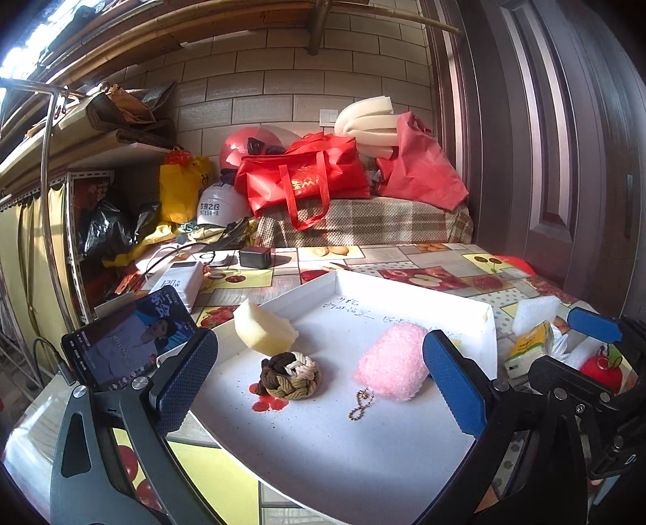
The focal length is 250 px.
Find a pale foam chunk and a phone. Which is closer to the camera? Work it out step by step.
Pale foam chunk: at (263, 329), depth ≈ 22.4 cm
Phone: at (129, 339), depth ≈ 18.7 cm
Depths: 18.7 < 22.4
Closer: phone
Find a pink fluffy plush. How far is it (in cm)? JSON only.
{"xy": [394, 366], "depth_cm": 20.6}
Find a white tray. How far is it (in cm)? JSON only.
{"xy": [412, 291], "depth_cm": 32.9}
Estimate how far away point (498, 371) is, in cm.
20.7
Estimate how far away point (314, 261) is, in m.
0.57
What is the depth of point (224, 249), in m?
0.73
